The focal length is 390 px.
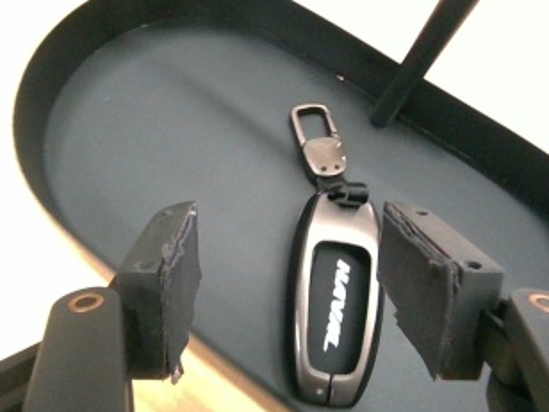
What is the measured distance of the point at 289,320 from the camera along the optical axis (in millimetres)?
165

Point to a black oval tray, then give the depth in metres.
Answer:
(173, 109), 0.202 metres

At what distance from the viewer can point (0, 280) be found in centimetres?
16.4

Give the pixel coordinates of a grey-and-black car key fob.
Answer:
[332, 307]

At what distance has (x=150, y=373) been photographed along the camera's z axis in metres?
0.07

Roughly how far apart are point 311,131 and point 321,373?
0.12m

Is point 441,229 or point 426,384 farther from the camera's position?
point 426,384

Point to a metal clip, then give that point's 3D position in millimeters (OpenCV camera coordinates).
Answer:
(318, 143), at (22, -32, 198)

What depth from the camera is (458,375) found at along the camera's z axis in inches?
2.95

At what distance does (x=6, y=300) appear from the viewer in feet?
0.53

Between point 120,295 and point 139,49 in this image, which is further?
point 139,49

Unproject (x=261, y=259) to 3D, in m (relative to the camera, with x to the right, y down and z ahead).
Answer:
(-0.006, 0.025, 0.180)

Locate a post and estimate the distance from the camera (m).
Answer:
(423, 52), 0.161 m

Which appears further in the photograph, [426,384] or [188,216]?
[426,384]

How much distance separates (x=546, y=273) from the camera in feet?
0.63

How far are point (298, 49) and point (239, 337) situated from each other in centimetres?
15.6

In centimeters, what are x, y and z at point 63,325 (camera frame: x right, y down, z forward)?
(-3.4, 1.9, 6.0)

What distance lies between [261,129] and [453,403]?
155 millimetres

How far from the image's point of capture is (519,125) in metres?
0.23

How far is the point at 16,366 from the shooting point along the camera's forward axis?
0.06m

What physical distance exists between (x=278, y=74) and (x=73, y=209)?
0.13m
